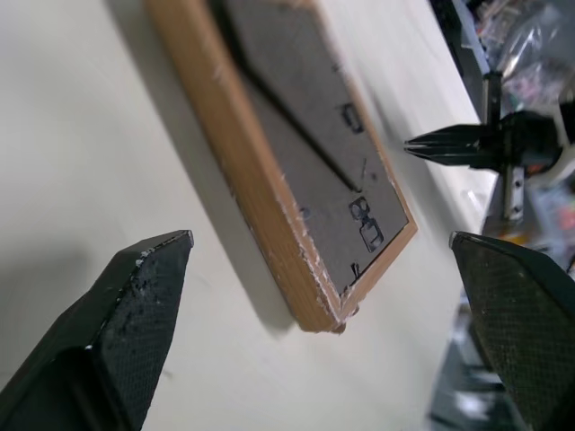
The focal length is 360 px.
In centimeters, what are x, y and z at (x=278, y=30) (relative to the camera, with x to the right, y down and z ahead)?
(-0.5, -9.6, 18.2)

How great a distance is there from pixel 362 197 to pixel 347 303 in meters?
0.069

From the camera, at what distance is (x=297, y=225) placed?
147mm

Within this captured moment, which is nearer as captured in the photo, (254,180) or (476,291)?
(476,291)

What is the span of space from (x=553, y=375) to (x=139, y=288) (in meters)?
0.079

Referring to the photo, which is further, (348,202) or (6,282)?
(348,202)

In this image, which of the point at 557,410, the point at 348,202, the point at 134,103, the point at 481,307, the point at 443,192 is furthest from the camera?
the point at 443,192

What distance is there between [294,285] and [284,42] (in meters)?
0.124

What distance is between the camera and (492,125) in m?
0.303

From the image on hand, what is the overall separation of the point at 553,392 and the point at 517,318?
0.046 feet

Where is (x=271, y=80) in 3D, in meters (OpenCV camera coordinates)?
(-0.007, -0.063, 0.163)

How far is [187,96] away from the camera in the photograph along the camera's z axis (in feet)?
0.520

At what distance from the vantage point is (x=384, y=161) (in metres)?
0.240

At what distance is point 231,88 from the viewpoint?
0.144m

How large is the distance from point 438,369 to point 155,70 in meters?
0.269

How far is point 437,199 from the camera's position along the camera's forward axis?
36.8 cm

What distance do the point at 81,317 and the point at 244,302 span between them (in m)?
0.093

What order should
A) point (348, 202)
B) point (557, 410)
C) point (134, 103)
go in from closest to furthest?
point (557, 410), point (134, 103), point (348, 202)

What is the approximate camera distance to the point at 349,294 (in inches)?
6.26

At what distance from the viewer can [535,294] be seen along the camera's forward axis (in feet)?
0.222

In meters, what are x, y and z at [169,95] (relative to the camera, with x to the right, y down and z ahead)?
(-0.051, -0.053, 0.153)

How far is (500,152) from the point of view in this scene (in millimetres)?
298

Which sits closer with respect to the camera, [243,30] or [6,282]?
[6,282]
